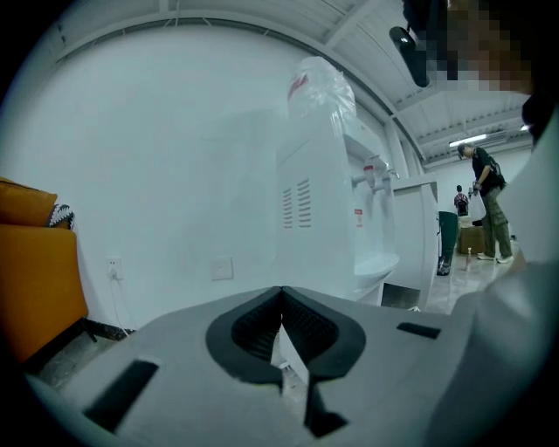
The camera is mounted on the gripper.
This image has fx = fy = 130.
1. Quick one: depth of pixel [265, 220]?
Approximately 57.1 cm.
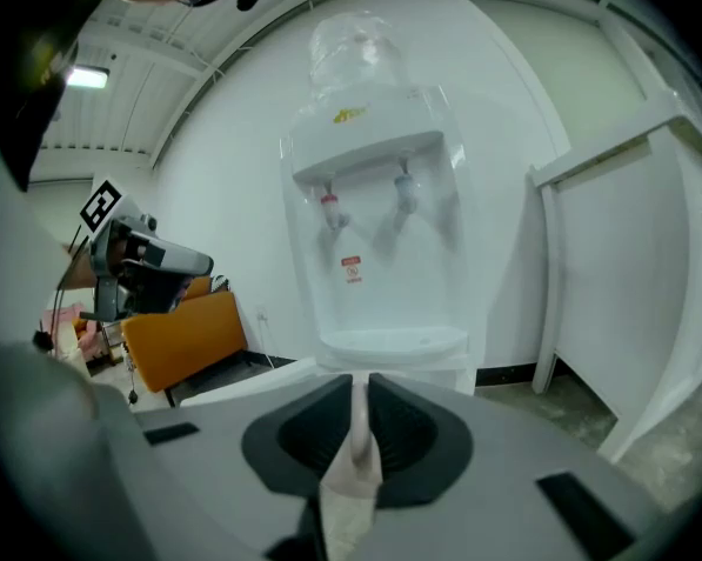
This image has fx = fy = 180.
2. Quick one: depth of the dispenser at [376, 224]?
Approximately 27.5 cm.
